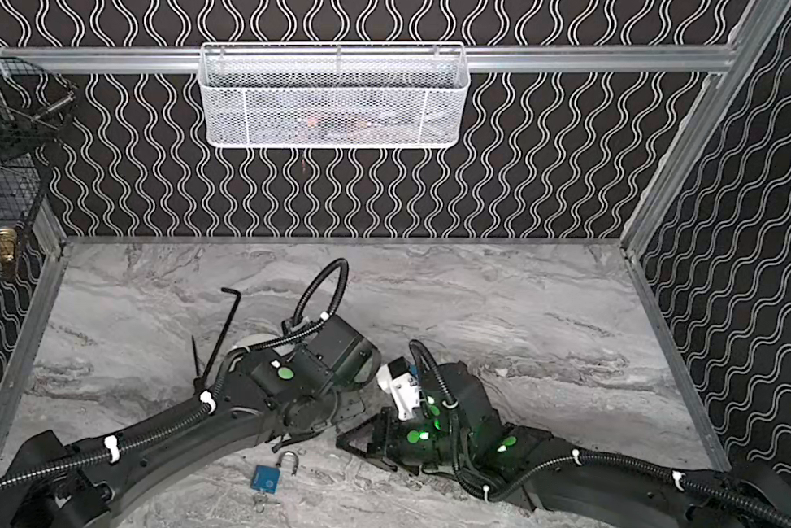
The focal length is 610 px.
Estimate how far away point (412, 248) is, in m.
1.218
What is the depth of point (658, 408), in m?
0.989
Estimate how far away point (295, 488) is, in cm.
90.9
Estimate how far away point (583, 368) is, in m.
1.043
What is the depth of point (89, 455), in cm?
46.8
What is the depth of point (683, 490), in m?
0.495
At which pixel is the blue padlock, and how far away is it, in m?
(264, 477), 0.908 m
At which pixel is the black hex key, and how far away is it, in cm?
(228, 320), 110.1 cm
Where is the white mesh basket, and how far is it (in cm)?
(407, 103), 95.9 cm
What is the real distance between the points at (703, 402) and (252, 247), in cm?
86.2
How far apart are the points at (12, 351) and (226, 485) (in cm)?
49.9
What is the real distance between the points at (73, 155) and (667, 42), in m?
1.009
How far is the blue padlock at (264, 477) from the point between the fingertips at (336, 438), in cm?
15.4
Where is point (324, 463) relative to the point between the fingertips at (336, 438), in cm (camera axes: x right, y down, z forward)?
-1.5, 6.0, 10.3
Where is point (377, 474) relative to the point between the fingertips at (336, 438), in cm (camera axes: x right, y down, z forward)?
6.6, 7.5, 9.6
